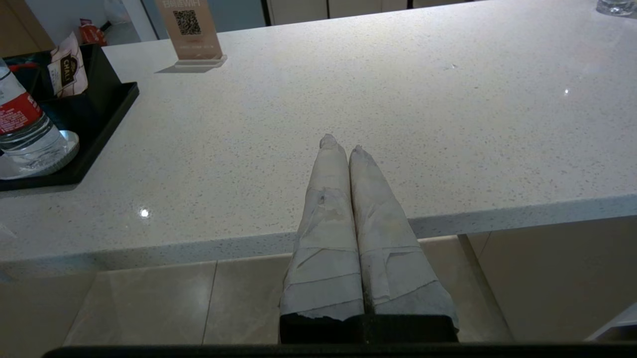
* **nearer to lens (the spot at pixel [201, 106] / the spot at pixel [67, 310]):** the spot at pixel [201, 106]
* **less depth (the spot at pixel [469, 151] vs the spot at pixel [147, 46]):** the spot at pixel [469, 151]
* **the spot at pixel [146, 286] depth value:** 130.6 centimetres
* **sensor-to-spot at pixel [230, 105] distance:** 52.2 centimetres
